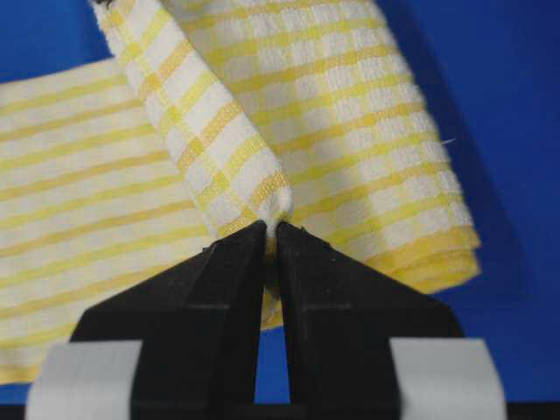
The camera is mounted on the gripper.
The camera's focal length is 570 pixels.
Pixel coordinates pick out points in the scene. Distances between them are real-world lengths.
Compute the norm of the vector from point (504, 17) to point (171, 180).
18.3 centimetres

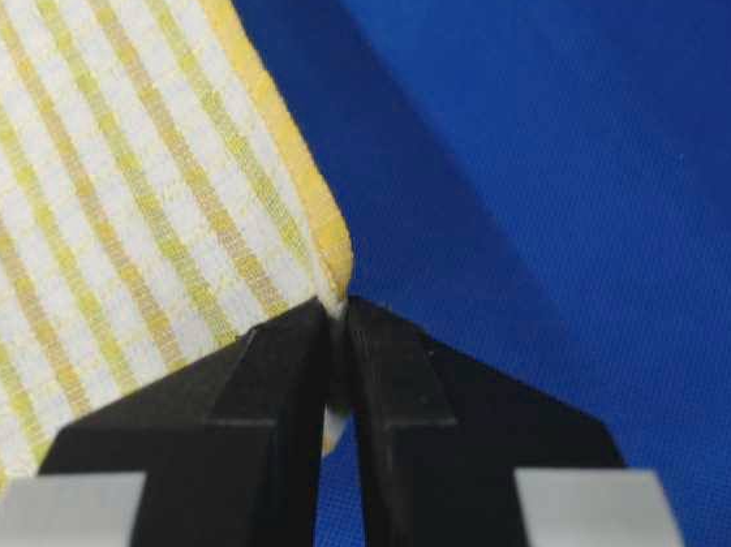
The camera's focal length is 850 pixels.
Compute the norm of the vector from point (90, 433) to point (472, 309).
14.3 centimetres

